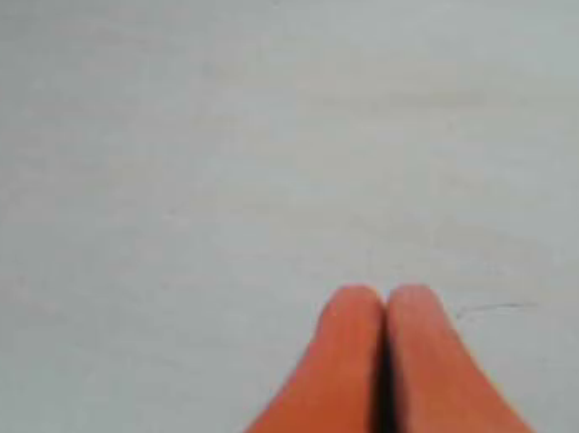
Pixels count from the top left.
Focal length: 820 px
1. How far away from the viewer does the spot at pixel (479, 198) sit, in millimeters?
421 millimeters
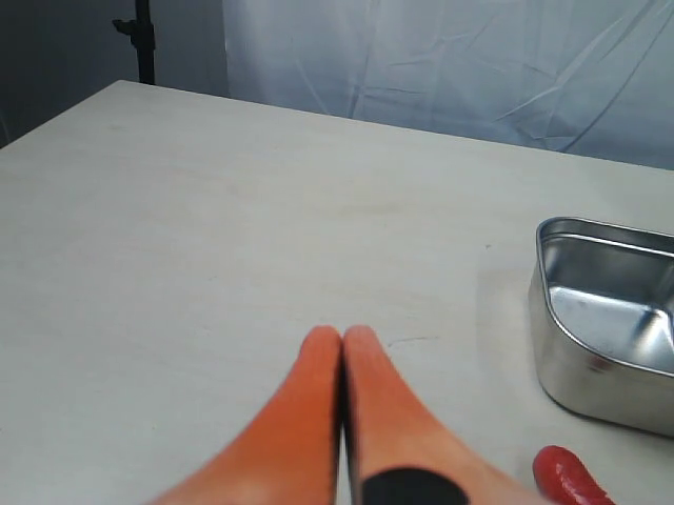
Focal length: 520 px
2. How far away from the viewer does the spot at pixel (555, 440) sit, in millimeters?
312 millimeters
